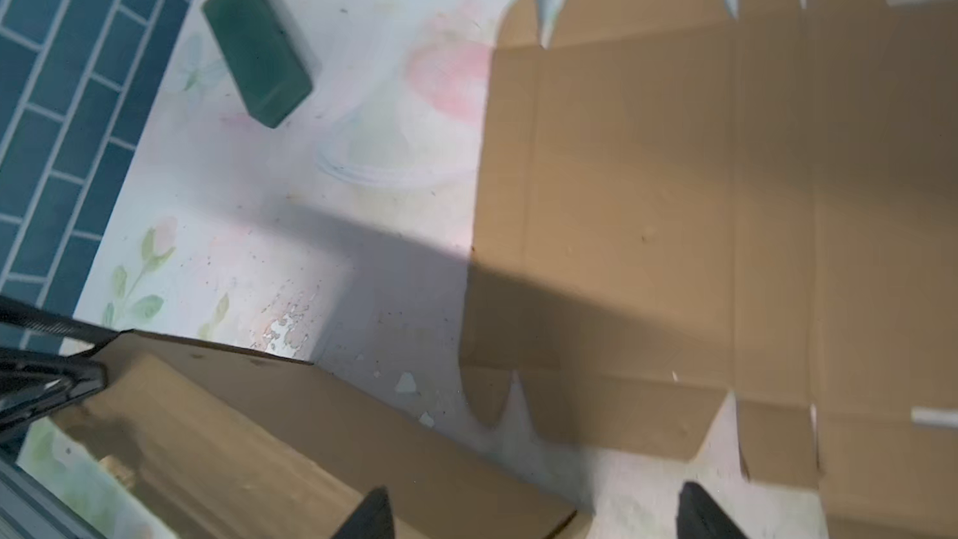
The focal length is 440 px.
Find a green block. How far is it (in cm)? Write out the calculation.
Position in the image: (270, 75)
Endpoints: (226, 64), (285, 33)
Size in pixels = sqrt((285 - 226)**2 + (64 - 33)**2) = 67 px
Physical size ~ 7.9 cm
Distance from the camera = focal length * physical size / size in pixels = 440 * 7.9 / 67 = 51.9 cm
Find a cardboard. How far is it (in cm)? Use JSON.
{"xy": [253, 443], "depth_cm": 21.1}
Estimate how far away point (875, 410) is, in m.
0.28
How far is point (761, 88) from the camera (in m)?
0.34
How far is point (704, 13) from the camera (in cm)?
36.1
